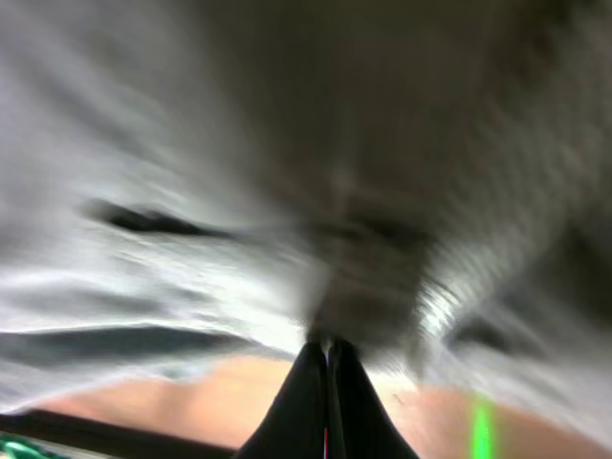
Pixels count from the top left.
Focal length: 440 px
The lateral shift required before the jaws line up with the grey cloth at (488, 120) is 2.4 cm to the right.
